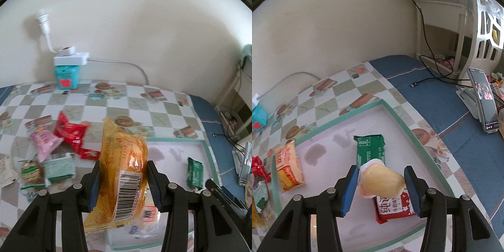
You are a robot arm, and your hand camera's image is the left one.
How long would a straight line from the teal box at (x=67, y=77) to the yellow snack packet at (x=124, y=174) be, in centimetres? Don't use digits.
thirty-seven centimetres
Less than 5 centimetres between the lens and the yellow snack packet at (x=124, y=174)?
no
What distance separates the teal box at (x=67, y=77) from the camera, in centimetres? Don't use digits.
thirty-three centimetres
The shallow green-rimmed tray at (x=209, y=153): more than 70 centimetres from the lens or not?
no
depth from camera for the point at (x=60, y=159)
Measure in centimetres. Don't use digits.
twenty-one centimetres
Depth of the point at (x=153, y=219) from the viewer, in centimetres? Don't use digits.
fifteen centimetres
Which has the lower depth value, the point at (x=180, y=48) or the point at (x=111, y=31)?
the point at (x=111, y=31)
